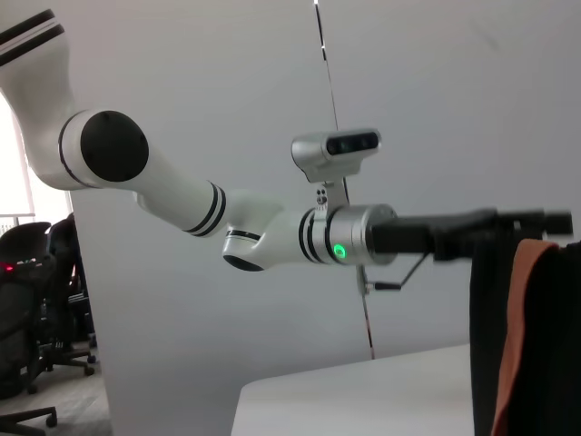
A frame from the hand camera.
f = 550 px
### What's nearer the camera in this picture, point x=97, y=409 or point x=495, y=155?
point x=495, y=155

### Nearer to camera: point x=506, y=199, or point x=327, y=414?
point x=327, y=414

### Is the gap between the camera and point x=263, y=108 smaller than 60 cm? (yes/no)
no

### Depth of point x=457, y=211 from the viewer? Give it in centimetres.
about 80.0 cm

